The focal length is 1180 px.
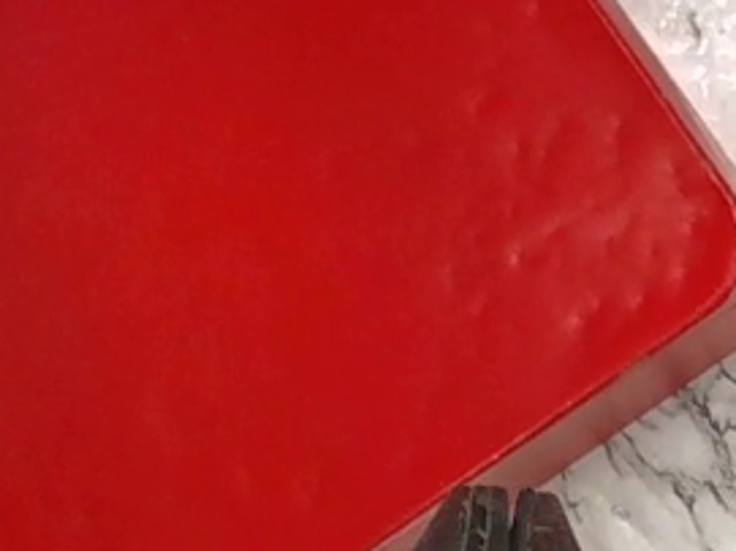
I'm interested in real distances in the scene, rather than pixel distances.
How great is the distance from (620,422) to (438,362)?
0.055m

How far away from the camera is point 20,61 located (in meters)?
0.245

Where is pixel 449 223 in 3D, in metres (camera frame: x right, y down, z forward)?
(0.014, -0.008, 0.200)

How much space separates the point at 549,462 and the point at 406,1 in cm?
9.1

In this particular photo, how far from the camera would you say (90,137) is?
0.236 m

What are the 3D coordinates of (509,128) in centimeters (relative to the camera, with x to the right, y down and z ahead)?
(2.4, -2.4, 19.6)

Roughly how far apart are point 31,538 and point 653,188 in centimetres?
13.7

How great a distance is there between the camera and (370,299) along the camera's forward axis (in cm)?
20.6

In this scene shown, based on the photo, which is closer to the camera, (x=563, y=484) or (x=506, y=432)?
(x=506, y=432)

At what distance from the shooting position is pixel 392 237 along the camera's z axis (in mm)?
205

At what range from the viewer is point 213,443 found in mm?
218

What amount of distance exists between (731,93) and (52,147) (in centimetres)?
13.7

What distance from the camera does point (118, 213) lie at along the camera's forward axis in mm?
232

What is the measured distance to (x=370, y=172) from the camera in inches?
8.17

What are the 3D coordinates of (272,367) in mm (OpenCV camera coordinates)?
(-16, 17, 214)

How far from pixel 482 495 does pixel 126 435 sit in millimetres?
106

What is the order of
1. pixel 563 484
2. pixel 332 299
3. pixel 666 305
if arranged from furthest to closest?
pixel 563 484
pixel 332 299
pixel 666 305

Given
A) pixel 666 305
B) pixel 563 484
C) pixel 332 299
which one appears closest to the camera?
pixel 666 305

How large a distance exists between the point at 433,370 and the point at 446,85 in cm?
4.8

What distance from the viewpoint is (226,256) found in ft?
0.722

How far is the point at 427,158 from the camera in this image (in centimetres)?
20.3

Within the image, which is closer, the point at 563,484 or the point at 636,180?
the point at 636,180
